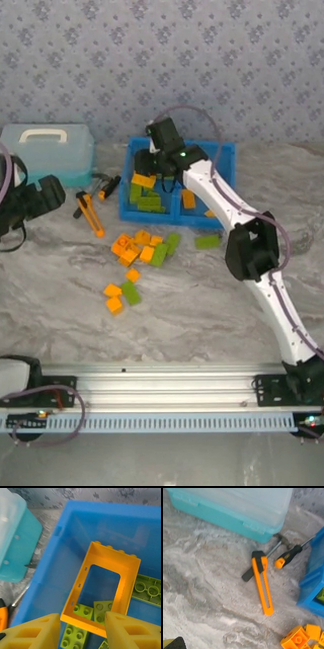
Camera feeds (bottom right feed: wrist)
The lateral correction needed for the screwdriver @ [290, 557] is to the right.
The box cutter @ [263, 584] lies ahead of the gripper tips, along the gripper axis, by 29.2 centimeters.
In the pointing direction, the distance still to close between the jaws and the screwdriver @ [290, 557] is 35.4 centimeters.
